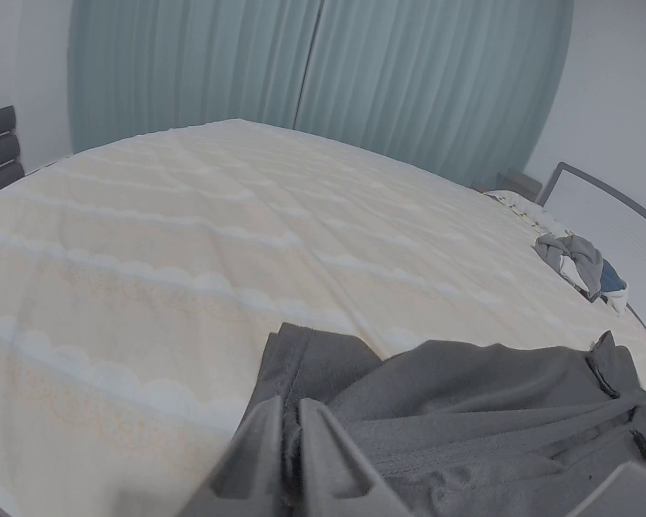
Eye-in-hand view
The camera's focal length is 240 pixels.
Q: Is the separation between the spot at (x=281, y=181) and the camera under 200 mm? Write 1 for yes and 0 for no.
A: 0
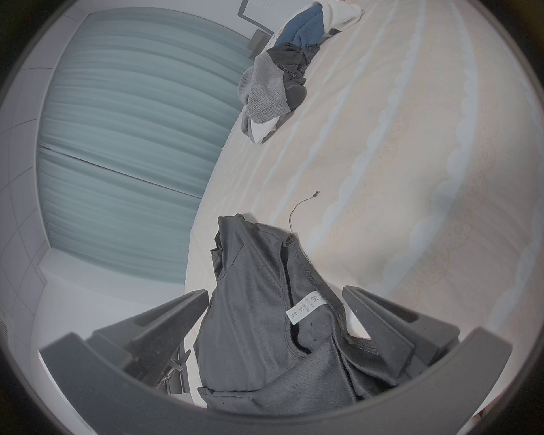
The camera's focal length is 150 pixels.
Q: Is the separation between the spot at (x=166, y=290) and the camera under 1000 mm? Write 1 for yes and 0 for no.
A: 0
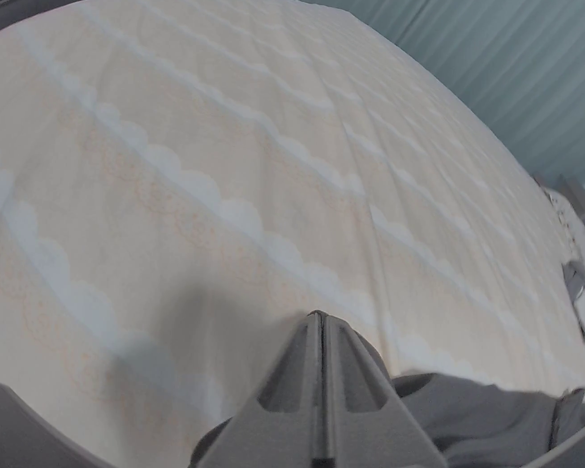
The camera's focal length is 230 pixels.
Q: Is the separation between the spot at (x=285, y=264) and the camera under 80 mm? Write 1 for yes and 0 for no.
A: 0
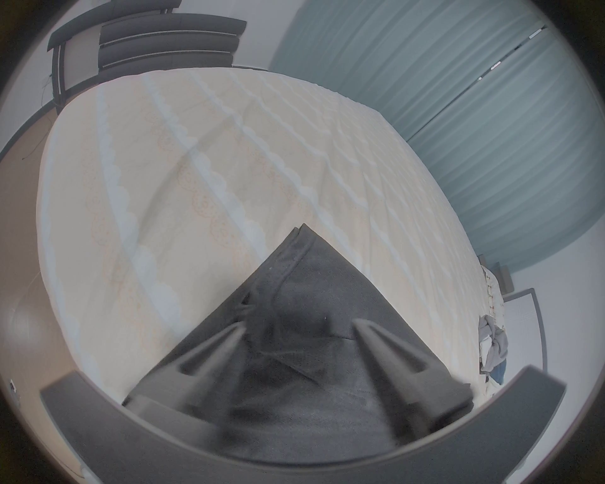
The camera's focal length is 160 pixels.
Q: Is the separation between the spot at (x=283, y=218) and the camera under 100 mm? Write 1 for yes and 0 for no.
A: 0
